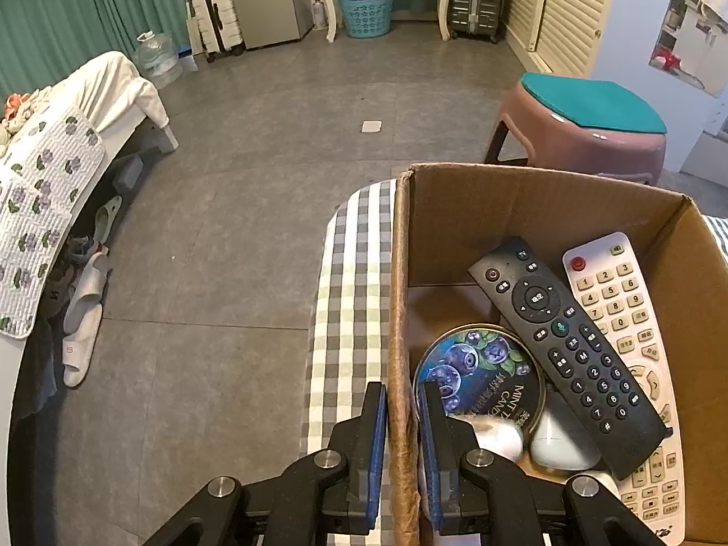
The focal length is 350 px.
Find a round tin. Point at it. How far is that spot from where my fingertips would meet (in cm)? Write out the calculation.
Where the fingertips would meet: pixel (401, 396), depth: about 13.1 cm
Round tin: pixel (485, 372), depth: about 16.7 cm
Forward = object depth - fingertip depth = 16.7 - 13.1 = 3.6 cm
Right of the fingertips: about 4.2 cm
Down from the fingertips: about -0.1 cm
Distance = sqrt(forward^2 + right^2 + down^2) = sqrt(3.6^2 + 4.2^2 + (-0.1)^2) = 5.5 cm
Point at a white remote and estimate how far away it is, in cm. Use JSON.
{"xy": [607, 281], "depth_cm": 17.6}
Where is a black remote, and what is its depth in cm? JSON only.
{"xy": [600, 390], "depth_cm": 14.3}
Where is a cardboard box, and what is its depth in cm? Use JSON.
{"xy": [454, 213], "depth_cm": 17.1}
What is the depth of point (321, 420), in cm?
21.5
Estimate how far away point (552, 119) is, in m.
0.47
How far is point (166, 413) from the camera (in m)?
0.70
